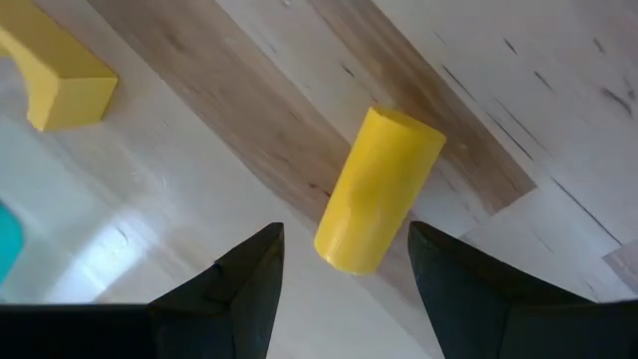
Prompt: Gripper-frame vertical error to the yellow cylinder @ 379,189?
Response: 0.014 m up

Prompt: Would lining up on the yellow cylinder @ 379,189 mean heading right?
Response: Yep

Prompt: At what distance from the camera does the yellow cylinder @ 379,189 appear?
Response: ~0.113 m

